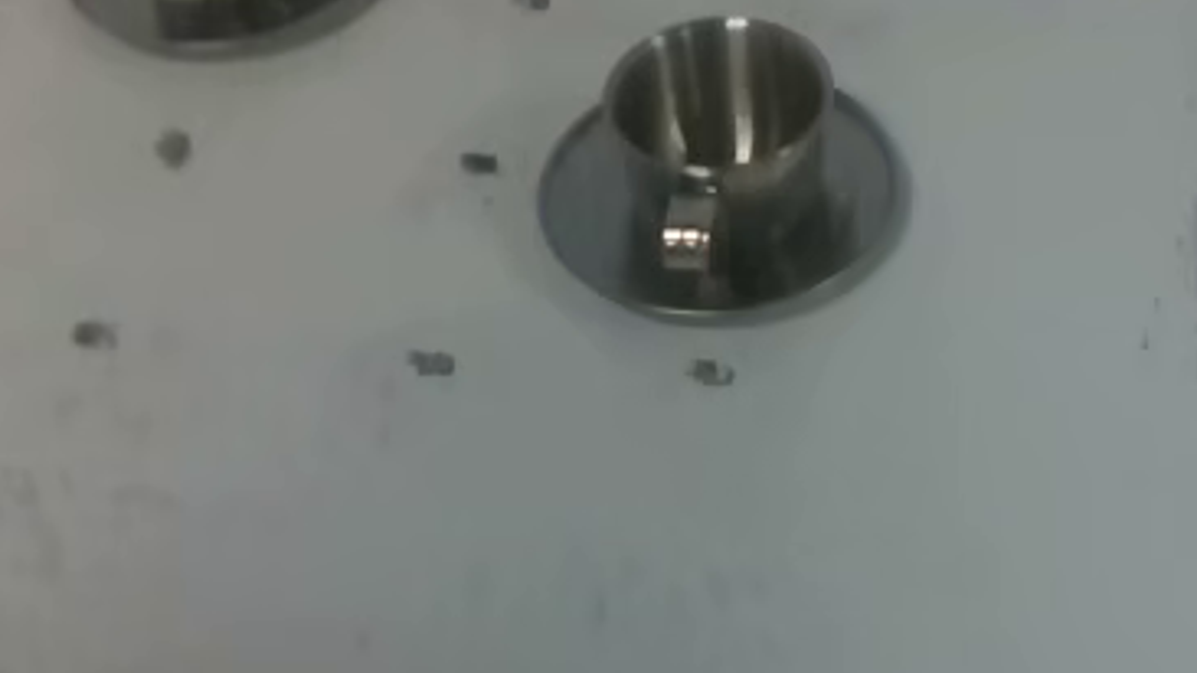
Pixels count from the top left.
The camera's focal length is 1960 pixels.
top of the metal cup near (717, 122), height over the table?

Approx. 4.1 centimeters

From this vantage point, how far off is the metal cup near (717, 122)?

Approx. 51.5 centimeters

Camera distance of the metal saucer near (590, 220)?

Approx. 51.3 centimeters

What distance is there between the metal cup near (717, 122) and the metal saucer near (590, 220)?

Approx. 4.2 centimeters

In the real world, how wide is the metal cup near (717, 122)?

Approx. 5.4 centimeters

